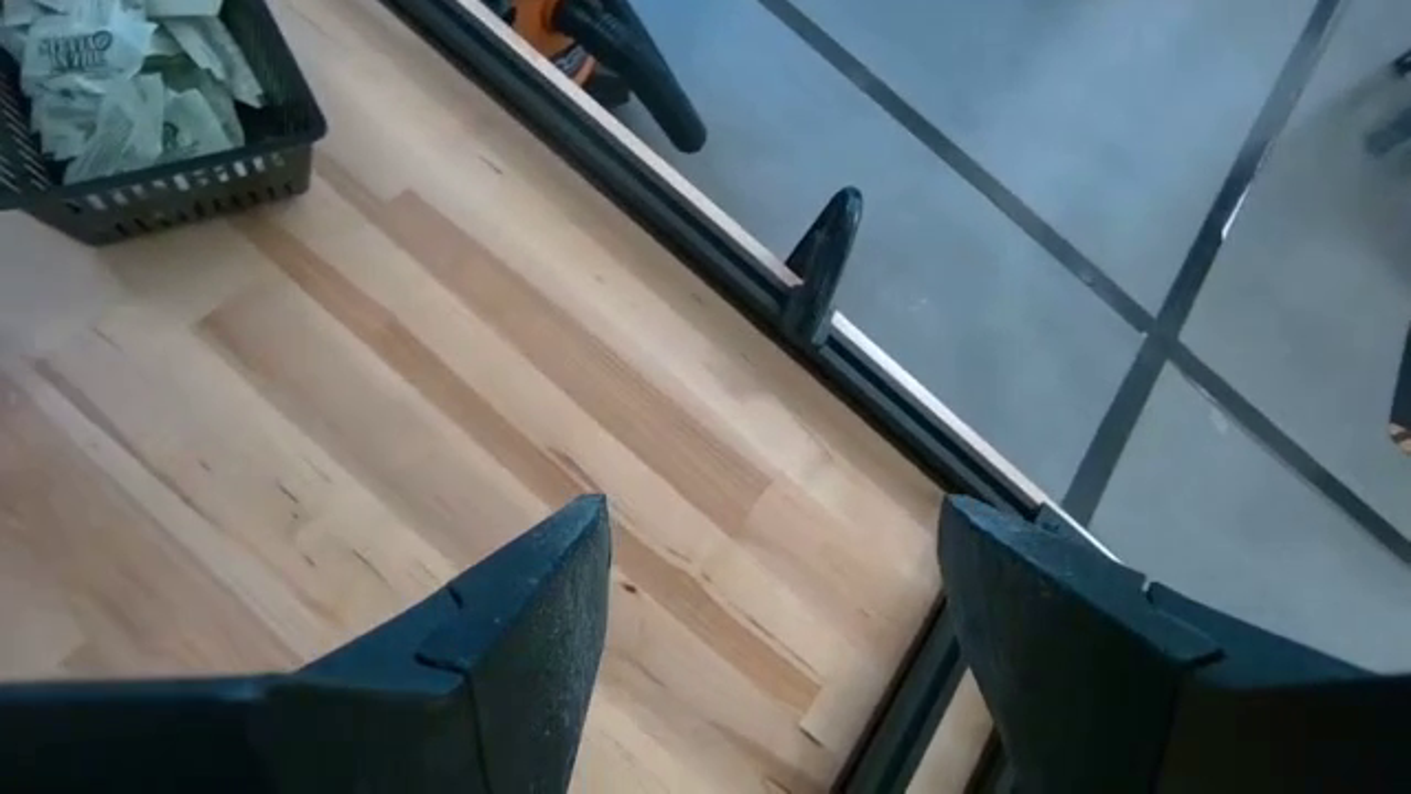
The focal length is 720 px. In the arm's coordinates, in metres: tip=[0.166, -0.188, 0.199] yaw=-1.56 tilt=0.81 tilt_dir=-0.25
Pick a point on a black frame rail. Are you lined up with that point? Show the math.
Black frame rail: at (790, 312)
Going straight down, the gripper lands at: (607, 642)
Offset right in the image ≈ 0.079 m
Offset up in the image ≈ 0.159 m
Image right, in the arm's axes = (cos(yaw), sin(yaw)) = (cos(-1.56), sin(-1.56)) = (0.011, -1.000)
Image up, in the arm's axes = (-sin(yaw), cos(yaw)) = (1.000, 0.011)
Move = offset right × image right + offset up × image up = 0.079 × (0.011, -1.000) + 0.159 × (1.000, 0.011) = (0.160, -0.077) m
New position = tip + move = (0.166, -0.188) + (0.160, -0.077) = (0.326, -0.265) m
Distance to move = √(0.160² + (-0.077)²) = 0.178 m
Lined up (within 0.02 m)? 0.178 ≥ 0.02, so no
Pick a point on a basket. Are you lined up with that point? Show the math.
Basket: at (115, 208)
Going straight down, the gripper lands at: (607, 642)
Offset right in the image ≈ -0.201 m
Offset up in the image ≈ 0.144 m
Image right, in the arm's axes = (cos(yaw), sin(yaw)) = (cos(-1.56), sin(-1.56)) = (0.011, -1.000)
Image up, in the arm's axes = (-sin(yaw), cos(yaw)) = (1.000, 0.011)
Move = offset right × image right + offset up × image up = -0.201 × (0.011, -1.000) + 0.144 × (1.000, 0.011) = (0.142, 0.203) m
New position = tip + move = (0.166, -0.188) + (0.142, 0.203) = (0.308, 0.015) m
Distance to move = √(0.142² + 0.203²) = 0.248 m
Lined up (within 0.02 m)? 0.248 ≥ 0.02, so no
